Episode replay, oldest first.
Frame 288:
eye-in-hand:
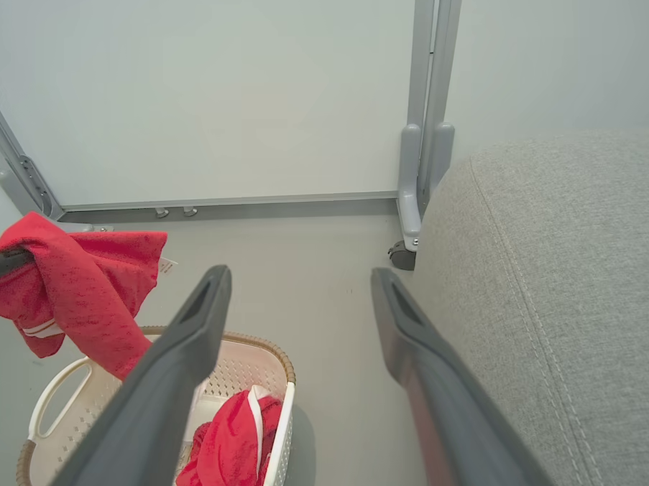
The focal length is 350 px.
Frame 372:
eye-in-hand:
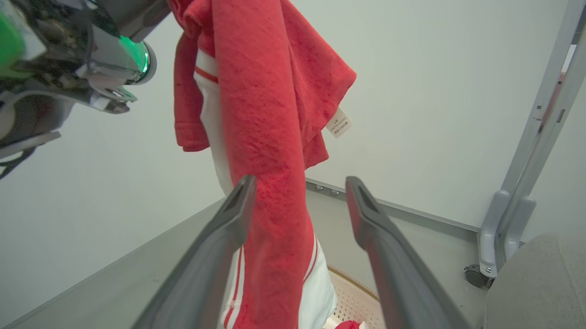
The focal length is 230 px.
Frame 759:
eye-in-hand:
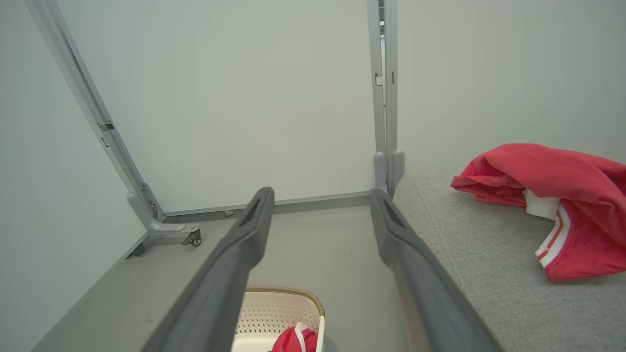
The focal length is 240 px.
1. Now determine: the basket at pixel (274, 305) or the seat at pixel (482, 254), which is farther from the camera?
Measured from the camera, the farther of the basket at pixel (274, 305) and the seat at pixel (482, 254) is the basket.
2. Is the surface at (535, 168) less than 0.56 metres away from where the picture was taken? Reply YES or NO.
YES
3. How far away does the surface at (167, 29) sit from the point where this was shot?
From where the picture was taken, the surface at (167, 29) is about 0.732 metres away.
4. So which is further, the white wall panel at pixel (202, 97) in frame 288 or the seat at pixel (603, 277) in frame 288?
Of the white wall panel at pixel (202, 97) in frame 288 and the seat at pixel (603, 277) in frame 288, the one farther from the camera is the white wall panel.
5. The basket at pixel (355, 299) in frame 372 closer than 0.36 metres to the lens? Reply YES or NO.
NO
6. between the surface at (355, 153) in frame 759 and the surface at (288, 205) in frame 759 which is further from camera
Of the surface at (355, 153) in frame 759 and the surface at (288, 205) in frame 759, the more distant from the viewpoint is the surface at (288, 205) in frame 759.
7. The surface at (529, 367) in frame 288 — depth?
The surface at (529, 367) in frame 288 has a depth from the camera of 0.233 metres.
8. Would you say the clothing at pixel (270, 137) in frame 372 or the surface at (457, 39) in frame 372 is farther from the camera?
Ranking the clothing at pixel (270, 137) in frame 372 and the surface at (457, 39) in frame 372 by depth, the farther comes out as the surface at (457, 39) in frame 372.
